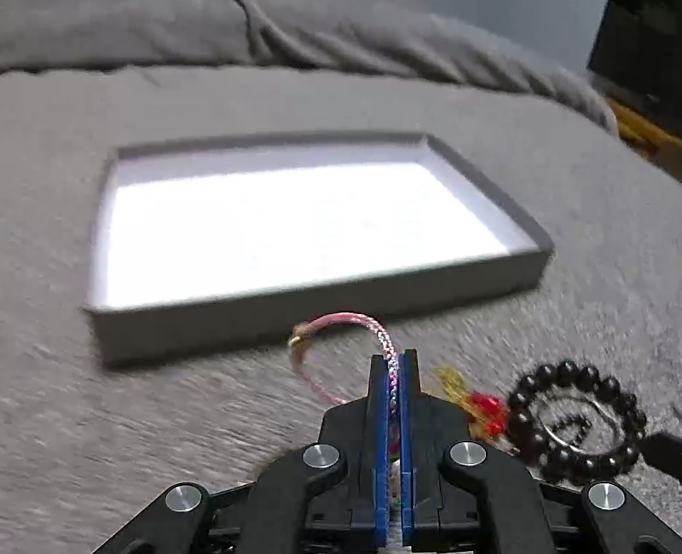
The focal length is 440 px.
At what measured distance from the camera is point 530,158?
1.640 ft

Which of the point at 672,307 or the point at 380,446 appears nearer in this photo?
the point at 380,446

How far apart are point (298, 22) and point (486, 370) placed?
636mm

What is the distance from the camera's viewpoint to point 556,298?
0.957 ft

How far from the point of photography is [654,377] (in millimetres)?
233

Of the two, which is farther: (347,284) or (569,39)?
(569,39)

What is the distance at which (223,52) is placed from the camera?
2.037 ft

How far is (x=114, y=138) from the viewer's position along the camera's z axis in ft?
1.32

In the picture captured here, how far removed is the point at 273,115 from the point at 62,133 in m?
0.25

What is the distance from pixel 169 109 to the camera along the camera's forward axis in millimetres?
477

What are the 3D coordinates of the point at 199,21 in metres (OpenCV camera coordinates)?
(-0.240, -0.402, 0.604)

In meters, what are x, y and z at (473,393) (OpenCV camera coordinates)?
(0.067, 0.061, 0.215)

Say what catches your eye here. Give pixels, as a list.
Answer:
- pink cord bracelet (333, 356)
- bedspread (0, 432)

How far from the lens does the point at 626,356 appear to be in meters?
0.25

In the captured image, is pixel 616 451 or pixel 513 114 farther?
pixel 513 114

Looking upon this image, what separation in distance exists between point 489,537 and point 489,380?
176 mm

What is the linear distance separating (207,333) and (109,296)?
7.6 cm

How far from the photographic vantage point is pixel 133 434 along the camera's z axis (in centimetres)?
17.8
